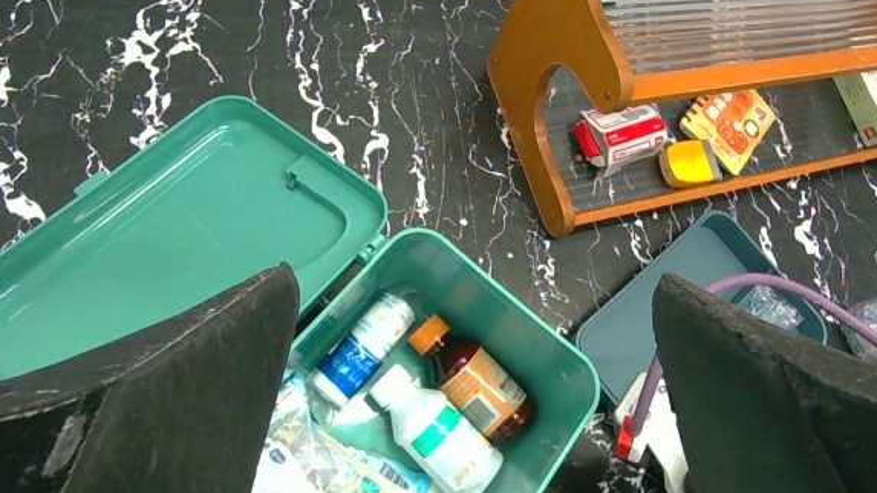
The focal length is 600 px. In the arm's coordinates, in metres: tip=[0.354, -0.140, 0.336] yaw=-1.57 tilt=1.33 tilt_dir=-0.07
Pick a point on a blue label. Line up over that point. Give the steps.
Blue label: pixel (348, 366)
Going straight down, the gripper lands at: (350, 418)
Gap right in the picture: about -0.007 m
Gap up in the picture: about 0.032 m
Picture right, in the arm's axes = (cos(yaw), sin(yaw)) = (cos(-1.57), sin(-1.57)) = (0.001, -1.000)
Picture up, in the arm's axes = (-sin(yaw), cos(yaw)) = (1.000, 0.001)
Move = gap right * picture right + gap up * picture up = -0.007 * (0.001, -1.000) + 0.032 * (1.000, 0.001) = (0.032, 0.007) m
Goal = tip + move = (0.354, -0.140) + (0.032, 0.007) = (0.386, -0.133) m
Distance to move = sqrt(0.032^2 + 0.007^2) = 0.033 m
Lined up before moving (within 0.02 m)? 0.033 >= 0.02, so no
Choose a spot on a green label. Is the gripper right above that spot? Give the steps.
Green label: pixel (433, 435)
Going straight down, the gripper lands at: (350, 418)
Gap right in the picture: about 0.052 m
Gap up in the picture: about -0.012 m
Picture right, in the arm's axes = (cos(yaw), sin(yaw)) = (cos(-1.57), sin(-1.57)) = (0.001, -1.000)
Picture up, in the arm's axes = (-sin(yaw), cos(yaw)) = (1.000, 0.001)
Move = gap right * picture right + gap up * picture up = 0.052 * (0.001, -1.000) + (-0.012) * (1.000, 0.001) = (-0.012, -0.052) m
Goal = tip + move = (0.354, -0.140) + (-0.012, -0.052) = (0.342, -0.192) m
Distance to move = sqrt((-0.012)^2 + (-0.052)^2) = 0.053 m
Lined up (within 0.02 m)? 0.053 >= 0.02, so no
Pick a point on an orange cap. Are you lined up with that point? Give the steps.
Orange cap: pixel (433, 328)
Going straight down, the gripper lands at: (350, 418)
Gap right in the picture: about 0.050 m
Gap up in the picture: about 0.061 m
Picture right, in the arm's axes = (cos(yaw), sin(yaw)) = (cos(-1.57), sin(-1.57)) = (0.001, -1.000)
Picture up, in the arm's axes = (-sin(yaw), cos(yaw)) = (1.000, 0.001)
Move = gap right * picture right + gap up * picture up = 0.050 * (0.001, -1.000) + 0.061 * (1.000, 0.001) = (0.061, -0.050) m
Goal = tip + move = (0.354, -0.140) + (0.061, -0.050) = (0.415, -0.190) m
Distance to move = sqrt(0.061^2 + (-0.050)^2) = 0.079 m
Lined up (within 0.02 m)? 0.079 >= 0.02, so no
